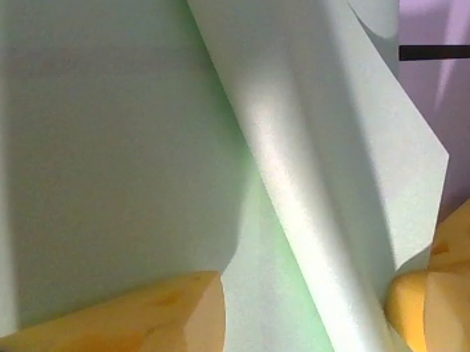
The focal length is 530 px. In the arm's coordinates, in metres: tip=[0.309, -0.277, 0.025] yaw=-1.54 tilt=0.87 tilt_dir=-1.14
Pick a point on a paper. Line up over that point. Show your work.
Paper: at (51, 51)
Going straight down, the gripper lands at: (256, 267)
Gap right in the image ≈ -0.036 m
Gap up in the image ≈ 0.044 m
Image right, in the arm's axes = (cos(yaw), sin(yaw)) = (cos(-1.54), sin(-1.54)) = (0.031, -1.000)
Image up, in the arm's axes = (-sin(yaw), cos(yaw)) = (1.000, 0.031)
Move = gap right × image right + gap up × image up = -0.036 × (0.031, -1.000) + 0.044 × (1.000, 0.031) = (0.043, 0.037) m
Target = tip + move = (0.309, -0.277) + (0.043, 0.037) = (0.352, -0.240) m
Length of the move = √(0.043² + 0.037²) = 0.057 m
Already lined up (within 0.02 m)? 0.057 ≥ 0.02, so no
